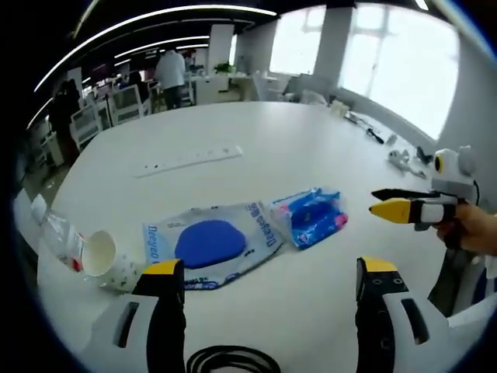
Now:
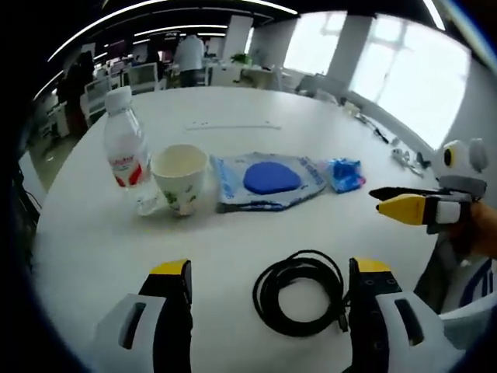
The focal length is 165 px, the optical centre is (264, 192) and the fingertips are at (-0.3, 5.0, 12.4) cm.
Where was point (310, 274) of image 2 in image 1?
[241, 363]
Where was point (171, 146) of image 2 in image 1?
[93, 233]
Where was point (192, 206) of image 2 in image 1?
[127, 287]
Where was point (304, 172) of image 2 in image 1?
[254, 228]
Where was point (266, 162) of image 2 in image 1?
[204, 220]
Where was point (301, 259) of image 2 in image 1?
[233, 347]
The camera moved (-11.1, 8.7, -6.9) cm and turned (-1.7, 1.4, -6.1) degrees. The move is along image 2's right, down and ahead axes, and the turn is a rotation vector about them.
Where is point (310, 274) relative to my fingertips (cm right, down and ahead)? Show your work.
In image 1: (241, 363)
Lens distortion: too large to triangulate
Depth by eye ≈ 18.8 cm
Right of the camera ≈ 5.9 cm
Down from the camera ≈ 10.6 cm
Offset = (right, down, depth) − fingertips = (5.9, 10.6, 18.8) − (-0.3, 5.0, 12.4) = (6.2, 5.6, 6.4) cm
Between the fingers? no
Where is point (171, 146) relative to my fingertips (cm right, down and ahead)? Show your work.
In image 1: (93, 233)
Lens distortion: too large to triangulate
Depth by eye ≈ 19.1 cm
Right of the camera ≈ -12.6 cm
Down from the camera ≈ -6.1 cm
Offset = (right, down, depth) − fingertips = (-12.6, -6.1, 19.1) − (-0.3, 5.0, 12.4) = (-12.3, -11.1, 6.7) cm
Between the fingers? no
